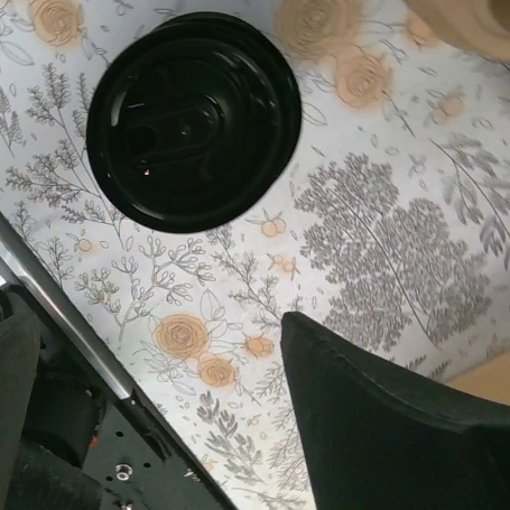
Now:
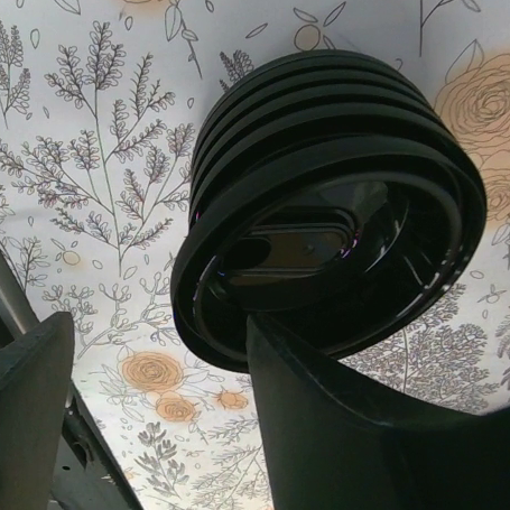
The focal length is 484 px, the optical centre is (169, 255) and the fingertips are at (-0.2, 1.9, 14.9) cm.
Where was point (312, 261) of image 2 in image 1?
[198, 138]
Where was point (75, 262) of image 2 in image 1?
[89, 248]
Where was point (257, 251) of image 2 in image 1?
[147, 137]
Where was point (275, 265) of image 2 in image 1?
[168, 145]
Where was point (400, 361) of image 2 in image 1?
[380, 257]
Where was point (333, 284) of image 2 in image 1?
[233, 159]
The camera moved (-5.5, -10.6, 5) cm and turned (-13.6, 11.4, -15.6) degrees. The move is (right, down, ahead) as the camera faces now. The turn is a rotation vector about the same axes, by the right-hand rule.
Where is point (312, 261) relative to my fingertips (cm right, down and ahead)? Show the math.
Match in image 1: (198, 138)
Lens distortion: small
Corrected for the turn = (198, 138) rotated by (13.6, -11.4, 15.6) degrees = (150, 7)
Shift in y = 7 − 261 = -254 px
Pixels from centre = 7 − 255 = -248 px
Depth = (focal length × move down − pixels from centre × move ahead) / shift = (484 × (-10.6) − (-248) × 5) / (-254) = (-5130.4 − (-1240)) / (-254) = -3890.4 / (-254) = 15.3 cm
Right of the camera = (x − centre x) × depth / focal length = (312 − 169) × 15.3 / 484 = 4.5 cm
Down from the camera = (y − centre y) × depth / focal length = (261 − 255) × 15.3 / 484 = 0.2 cm
From the fingertips = (right, down, depth) − fingertips = (4.5, 0.2, 15.3) − (-0.2, 1.9, 14.9) = (4.7, -1.7, 0.4) cm
Between the fingers? no
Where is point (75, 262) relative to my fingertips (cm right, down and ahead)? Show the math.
Match in image 1: (89, 248)
Lens distortion: small
Corrected for the turn = (89, 248) rotated by (13.6, -11.4, 15.6) degrees = (3, 90)
Shift in y = 90 − 262 = -172 px
Pixels from centre = 90 − 255 = -165 px
Depth = (focal length × move down − pixels from centre × move ahead) / shift = (484 × (-10.6) − (-165) × 5) / (-172) = (-5130.4 − (-825)) / (-172) = -4305.4 / (-172) = 25.0 cm
Right of the camera = (x − centre x) × depth / focal length = (75 − 169) × 25.0 / 484 = -4.9 cm
Down from the camera = (y − centre y) × depth / focal length = (262 − 255) × 25.0 / 484 = 0.4 cm
From the fingertips = (right, down, depth) − fingertips = (-4.9, 0.4, 25.0) − (-0.2, 1.9, 14.9) = (-4.7, -1.5, 10.1) cm
Between the fingers? no
